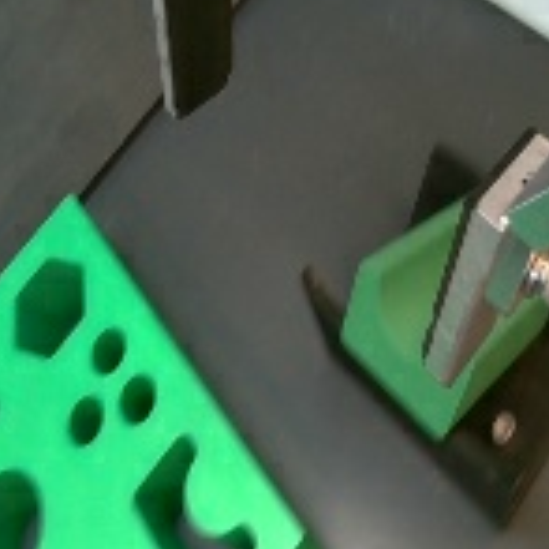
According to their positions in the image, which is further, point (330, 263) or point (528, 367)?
point (330, 263)

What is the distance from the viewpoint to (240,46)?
1.497 feet

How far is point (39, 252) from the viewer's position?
0.37m

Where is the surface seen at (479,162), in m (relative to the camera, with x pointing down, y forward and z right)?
(-0.052, 0.365, 0.127)

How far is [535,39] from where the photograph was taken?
0.39 metres

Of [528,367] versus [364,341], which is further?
[528,367]

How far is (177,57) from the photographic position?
0.15 m

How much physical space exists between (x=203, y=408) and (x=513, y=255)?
0.712 feet

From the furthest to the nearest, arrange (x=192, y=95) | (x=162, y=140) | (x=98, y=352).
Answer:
(x=162, y=140) → (x=98, y=352) → (x=192, y=95)

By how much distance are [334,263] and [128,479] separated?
157mm

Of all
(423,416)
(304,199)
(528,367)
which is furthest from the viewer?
(304,199)

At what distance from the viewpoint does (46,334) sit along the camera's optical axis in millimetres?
385

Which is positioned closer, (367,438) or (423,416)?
(423,416)

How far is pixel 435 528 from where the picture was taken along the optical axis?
296 mm

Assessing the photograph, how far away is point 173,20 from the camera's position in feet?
0.48

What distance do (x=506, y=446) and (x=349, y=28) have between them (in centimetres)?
25.2

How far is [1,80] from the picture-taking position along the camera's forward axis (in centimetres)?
41.3

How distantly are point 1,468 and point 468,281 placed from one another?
0.960 feet

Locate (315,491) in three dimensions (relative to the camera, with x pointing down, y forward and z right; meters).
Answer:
(0.090, 0.320, 0.023)

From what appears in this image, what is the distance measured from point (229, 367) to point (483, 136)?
7.59 inches

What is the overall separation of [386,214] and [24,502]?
259mm

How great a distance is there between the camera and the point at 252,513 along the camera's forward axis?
274 mm

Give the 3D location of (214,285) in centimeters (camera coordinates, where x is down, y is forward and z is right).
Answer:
(0.6, 38.5, -3.9)
